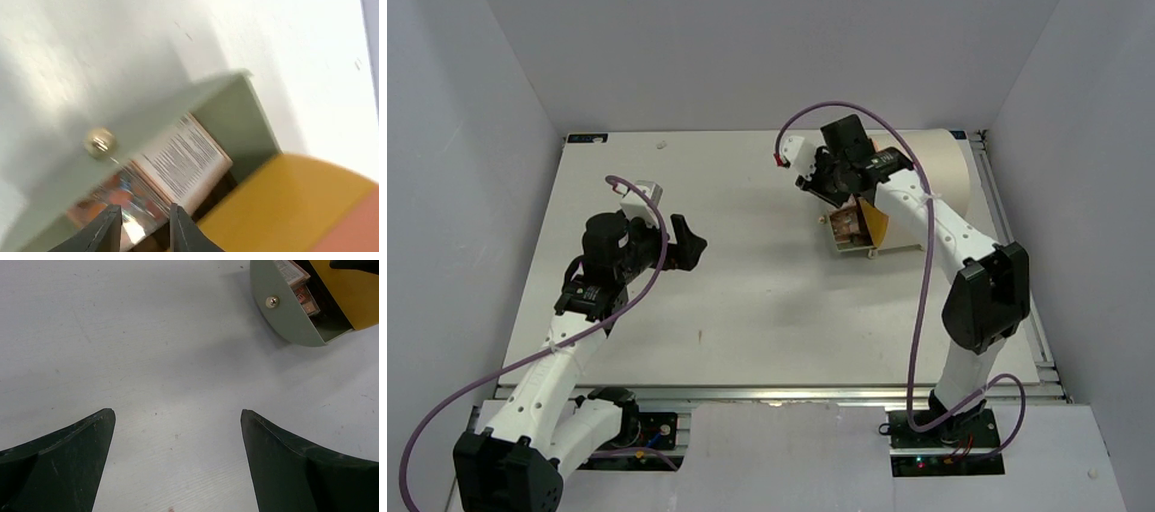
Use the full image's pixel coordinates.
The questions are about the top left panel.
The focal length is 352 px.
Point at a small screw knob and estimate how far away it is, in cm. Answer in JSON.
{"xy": [98, 142], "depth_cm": 24.8}
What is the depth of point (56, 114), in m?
0.29
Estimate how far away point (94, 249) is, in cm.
9.4
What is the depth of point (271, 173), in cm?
26.0
